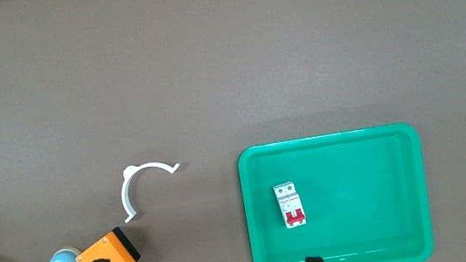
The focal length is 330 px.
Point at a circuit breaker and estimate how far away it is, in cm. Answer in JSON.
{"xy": [289, 205], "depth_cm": 58.1}
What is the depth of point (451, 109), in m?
0.611
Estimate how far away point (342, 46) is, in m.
0.613
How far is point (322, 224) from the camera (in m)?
0.632
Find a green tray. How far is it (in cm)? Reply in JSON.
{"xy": [380, 195], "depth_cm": 62.4}
